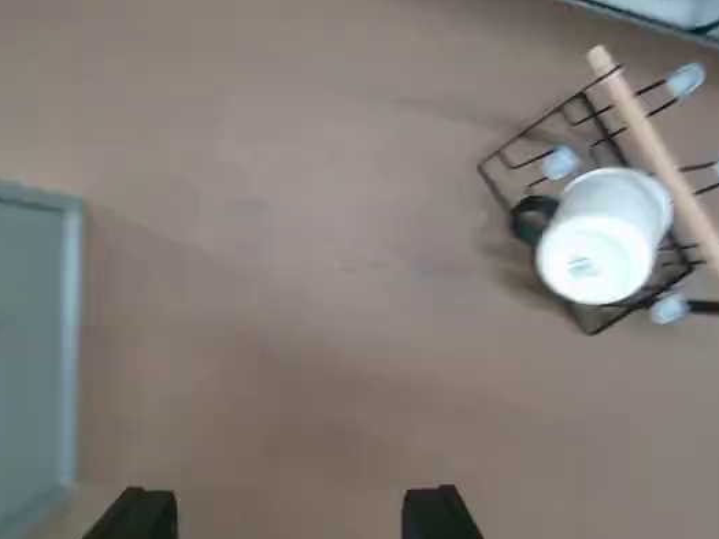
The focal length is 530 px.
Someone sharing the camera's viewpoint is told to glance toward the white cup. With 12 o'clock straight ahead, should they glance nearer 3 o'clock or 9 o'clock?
3 o'clock
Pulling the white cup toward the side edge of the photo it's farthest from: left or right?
left
